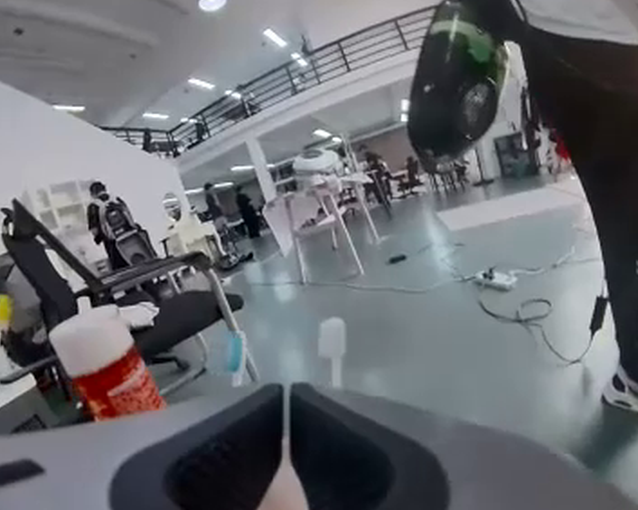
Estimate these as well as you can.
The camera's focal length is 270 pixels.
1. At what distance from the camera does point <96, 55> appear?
4.18 m
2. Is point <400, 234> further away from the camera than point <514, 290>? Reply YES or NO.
YES
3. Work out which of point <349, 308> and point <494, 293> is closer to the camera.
point <494, 293>
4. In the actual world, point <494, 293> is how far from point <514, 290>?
0.10 m
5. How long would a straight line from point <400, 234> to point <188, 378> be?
2.49 m
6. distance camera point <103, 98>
5.30 m
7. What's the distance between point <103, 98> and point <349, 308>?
8.22 m
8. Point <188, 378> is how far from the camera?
1.24 m
